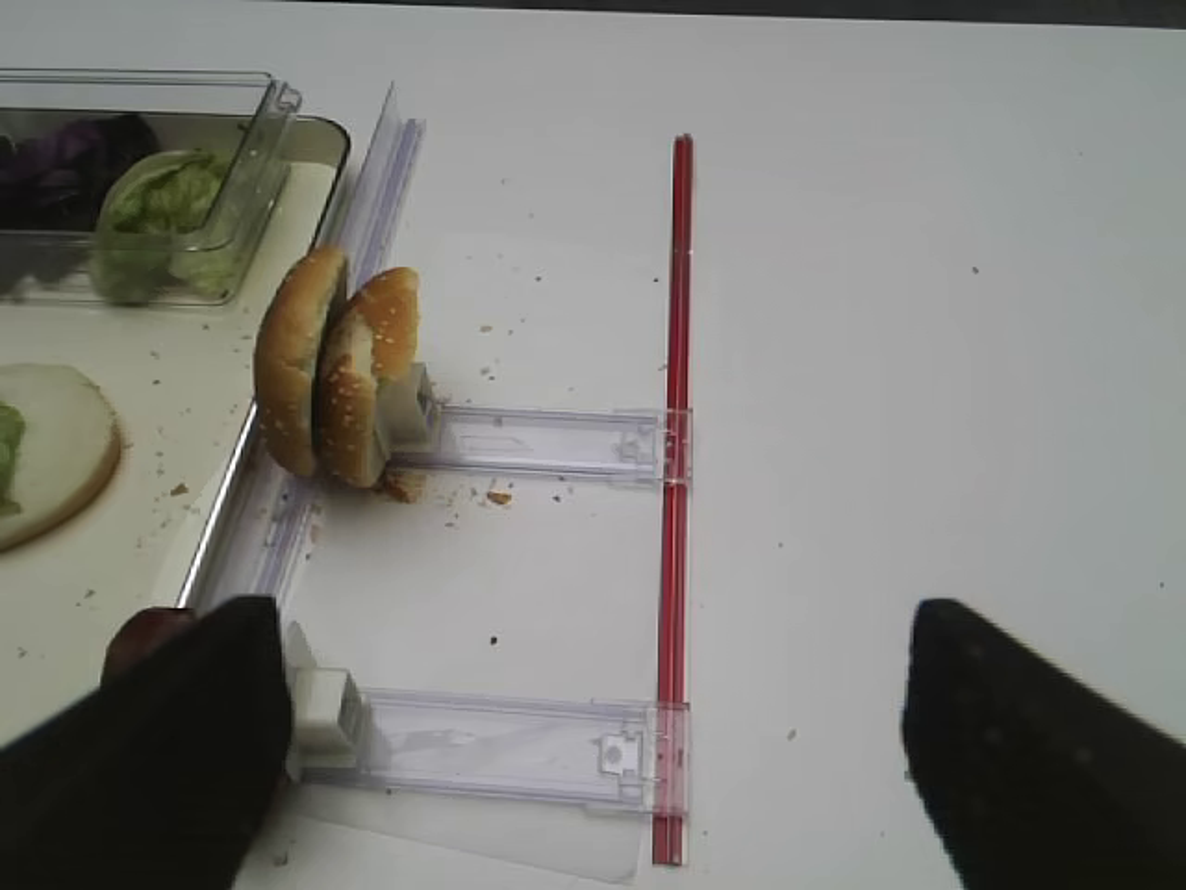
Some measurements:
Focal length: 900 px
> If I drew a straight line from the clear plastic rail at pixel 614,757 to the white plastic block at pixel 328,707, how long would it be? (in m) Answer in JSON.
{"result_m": 0.102}
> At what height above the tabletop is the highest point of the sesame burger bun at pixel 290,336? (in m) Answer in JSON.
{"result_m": 0.095}
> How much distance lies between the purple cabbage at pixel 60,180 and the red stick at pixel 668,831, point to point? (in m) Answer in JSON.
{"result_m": 0.438}
